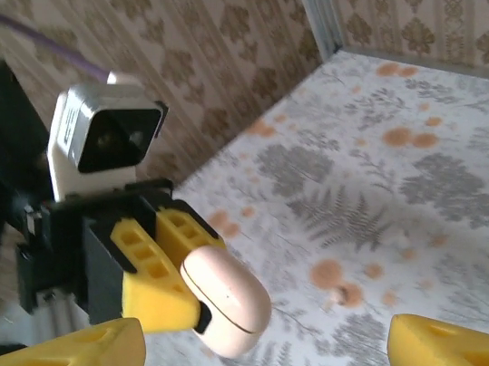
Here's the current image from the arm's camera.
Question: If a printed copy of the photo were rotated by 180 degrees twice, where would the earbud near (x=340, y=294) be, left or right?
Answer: Right.

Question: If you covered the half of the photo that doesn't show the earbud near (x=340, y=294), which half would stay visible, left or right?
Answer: Right.

